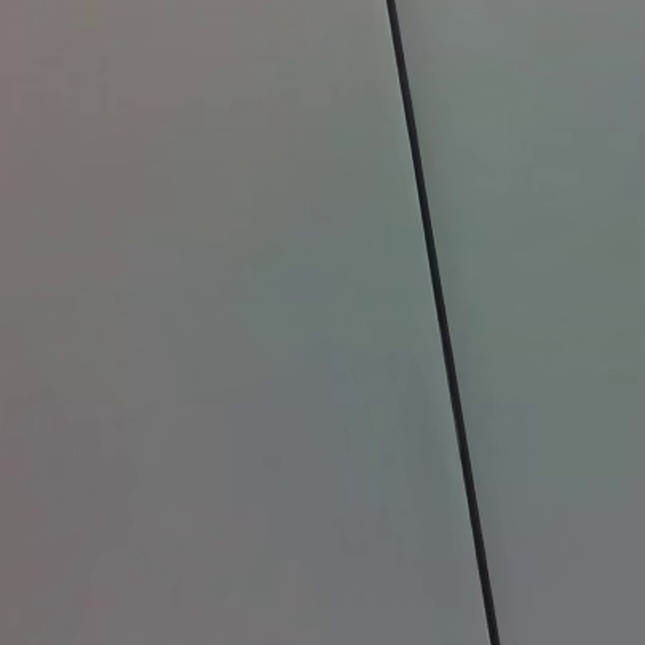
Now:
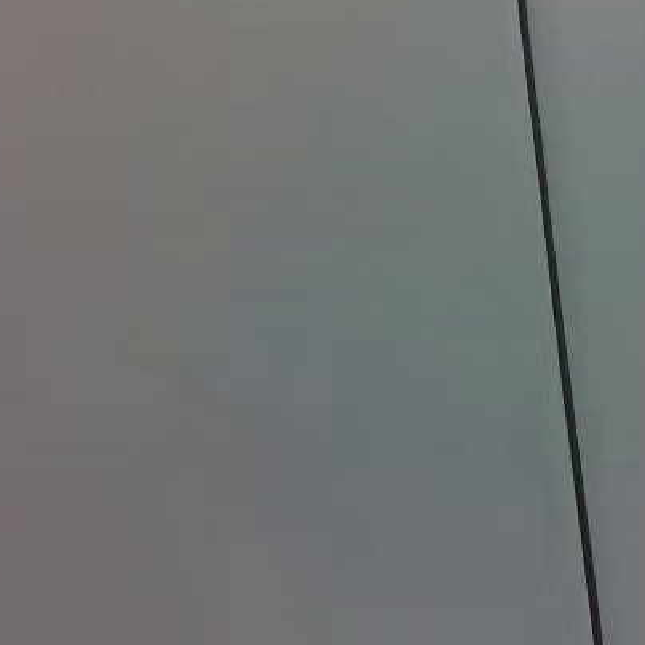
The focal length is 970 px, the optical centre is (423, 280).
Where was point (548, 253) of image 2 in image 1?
[422, 232]
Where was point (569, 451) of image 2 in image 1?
[454, 441]
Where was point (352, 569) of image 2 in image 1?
[223, 589]
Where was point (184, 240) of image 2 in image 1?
[12, 242]
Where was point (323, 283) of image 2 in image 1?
[175, 281]
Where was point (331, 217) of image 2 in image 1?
[180, 208]
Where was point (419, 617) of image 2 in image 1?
[300, 633]
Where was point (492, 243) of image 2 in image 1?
[361, 225]
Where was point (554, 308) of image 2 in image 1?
[432, 291]
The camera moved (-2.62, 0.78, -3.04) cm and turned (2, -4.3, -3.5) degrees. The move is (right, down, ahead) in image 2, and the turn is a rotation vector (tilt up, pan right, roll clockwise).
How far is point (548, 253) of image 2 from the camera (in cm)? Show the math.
In image 1: (422, 232)
Lens distortion: small
Corrected for the turn = (422, 232) rotated by (-2, 4.3, 3.5) degrees = (497, 268)
Disparity in x = 497 - 548 = -51 px
Pixels from centre = 497 - 423 = 74 px
Depth = (focal length * move right - pixels from centre * move ahead) / disparity = (970 * (-2.62) - 74 * (-3.04)) / (-51) = (-2541.4 - (-224.96)) / (-51) = -2316.44 / (-51) = 45.4 cm
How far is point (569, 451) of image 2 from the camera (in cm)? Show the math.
In image 1: (454, 441)
Lens distortion: small
Corrected for the turn = (454, 441) rotated by (-2, 4.3, 3.5) degrees = (517, 481)
Disparity in x = 517 - 569 = -52 px
Pixels from centre = 517 - 423 = 94 px
Depth = (focal length * move right - pixels from centre * move ahead) / disparity = (970 * (-2.62) - 94 * (-3.04)) / (-52) = (-2541.4 - (-285.76)) / (-52) = -2255.64 / (-52) = 43.4 cm
